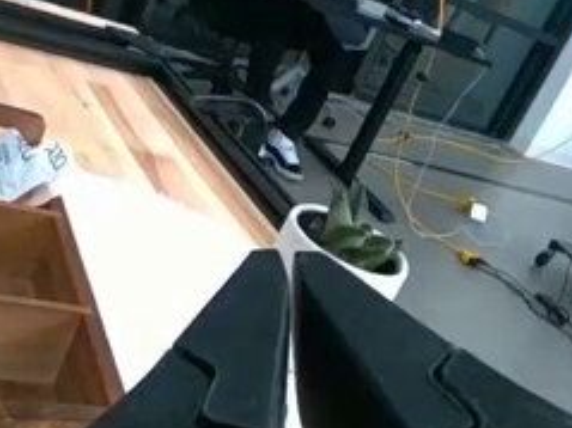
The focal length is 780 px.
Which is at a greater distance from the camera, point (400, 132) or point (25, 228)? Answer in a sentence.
Of point (400, 132) and point (25, 228), the one sitting further away is point (400, 132).
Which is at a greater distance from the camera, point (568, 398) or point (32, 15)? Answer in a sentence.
Of point (568, 398) and point (32, 15), the one sitting further away is point (568, 398).
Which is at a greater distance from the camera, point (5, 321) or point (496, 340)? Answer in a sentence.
Of point (5, 321) and point (496, 340), the one sitting further away is point (496, 340).
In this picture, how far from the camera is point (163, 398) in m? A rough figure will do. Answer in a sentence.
The camera is separated from point (163, 398) by 0.07 metres.
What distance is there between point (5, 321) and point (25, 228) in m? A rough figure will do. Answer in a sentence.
Point (5, 321) and point (25, 228) sit about 0.07 metres from each other.
